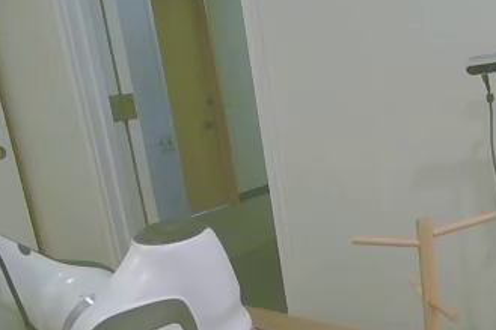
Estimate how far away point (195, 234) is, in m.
0.56
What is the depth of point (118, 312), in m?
0.52
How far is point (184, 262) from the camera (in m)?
0.55
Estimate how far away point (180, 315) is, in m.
0.54
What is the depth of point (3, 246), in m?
0.55
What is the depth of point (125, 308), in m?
0.53
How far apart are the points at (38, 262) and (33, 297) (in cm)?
3.4
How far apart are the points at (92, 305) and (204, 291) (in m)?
0.10
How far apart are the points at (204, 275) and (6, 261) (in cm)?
18.4
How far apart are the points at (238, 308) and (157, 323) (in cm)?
9.9
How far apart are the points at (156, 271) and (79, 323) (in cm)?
8.0
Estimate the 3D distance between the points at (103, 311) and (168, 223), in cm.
11.0
